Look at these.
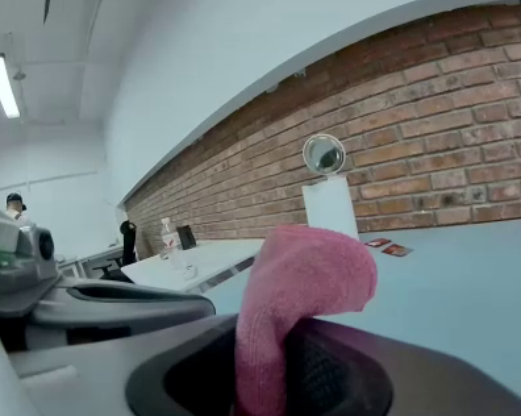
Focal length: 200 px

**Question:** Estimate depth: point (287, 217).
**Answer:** 0.904 meters

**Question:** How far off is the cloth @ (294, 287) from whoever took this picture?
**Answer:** 0.087 meters

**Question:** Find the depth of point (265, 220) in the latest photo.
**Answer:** 0.993 meters

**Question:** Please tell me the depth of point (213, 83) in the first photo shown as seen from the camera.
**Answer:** 0.882 meters

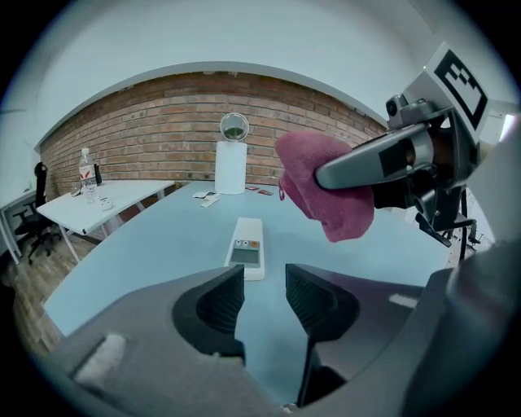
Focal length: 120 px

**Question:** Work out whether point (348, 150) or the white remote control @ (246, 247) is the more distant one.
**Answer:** the white remote control @ (246, 247)

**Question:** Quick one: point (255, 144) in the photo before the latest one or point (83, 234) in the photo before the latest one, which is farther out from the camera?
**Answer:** point (83, 234) in the photo before the latest one

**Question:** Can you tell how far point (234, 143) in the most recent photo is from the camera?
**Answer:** 0.436 meters

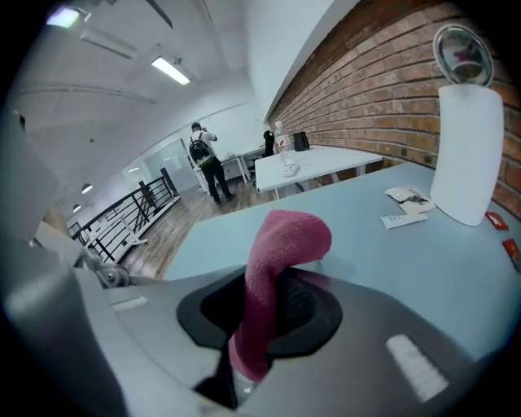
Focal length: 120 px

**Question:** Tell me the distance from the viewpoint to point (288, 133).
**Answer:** 1.739 meters

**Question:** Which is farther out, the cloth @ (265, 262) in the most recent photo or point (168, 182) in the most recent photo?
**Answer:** point (168, 182) in the most recent photo

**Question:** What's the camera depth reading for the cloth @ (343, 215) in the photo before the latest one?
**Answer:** 0.105 meters

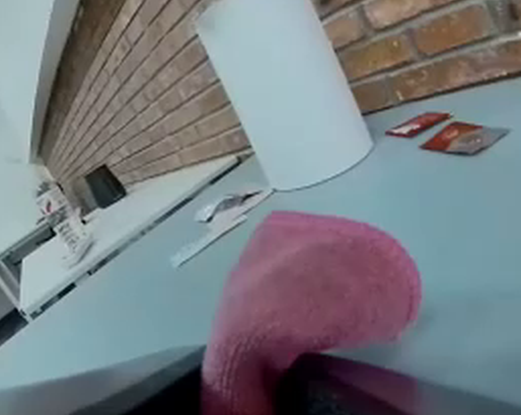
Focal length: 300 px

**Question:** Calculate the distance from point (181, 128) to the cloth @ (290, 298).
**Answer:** 0.875 meters

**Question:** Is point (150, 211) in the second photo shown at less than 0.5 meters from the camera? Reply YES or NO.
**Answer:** YES

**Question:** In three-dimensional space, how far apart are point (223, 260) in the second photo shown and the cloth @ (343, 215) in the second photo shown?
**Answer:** 0.178 meters

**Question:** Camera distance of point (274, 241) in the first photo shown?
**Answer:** 0.112 meters

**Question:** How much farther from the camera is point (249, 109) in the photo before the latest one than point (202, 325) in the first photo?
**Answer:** 2.833 meters

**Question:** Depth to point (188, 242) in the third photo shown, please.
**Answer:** 0.261 meters

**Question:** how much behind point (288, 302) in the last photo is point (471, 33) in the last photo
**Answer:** 0.242 meters

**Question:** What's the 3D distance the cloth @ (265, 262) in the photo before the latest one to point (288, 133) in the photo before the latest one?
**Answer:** 2.057 meters

